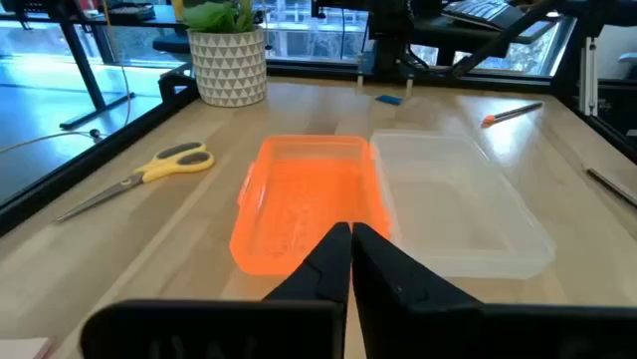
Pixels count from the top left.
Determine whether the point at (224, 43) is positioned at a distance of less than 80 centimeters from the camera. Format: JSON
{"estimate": true}
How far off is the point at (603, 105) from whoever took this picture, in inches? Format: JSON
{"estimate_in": 23.9}
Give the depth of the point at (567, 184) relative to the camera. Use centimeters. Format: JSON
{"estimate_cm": 40.2}
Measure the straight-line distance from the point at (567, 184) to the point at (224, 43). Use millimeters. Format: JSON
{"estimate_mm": 543}
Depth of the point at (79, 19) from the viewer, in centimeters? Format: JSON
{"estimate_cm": 199.7}
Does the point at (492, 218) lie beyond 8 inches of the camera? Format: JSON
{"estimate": true}
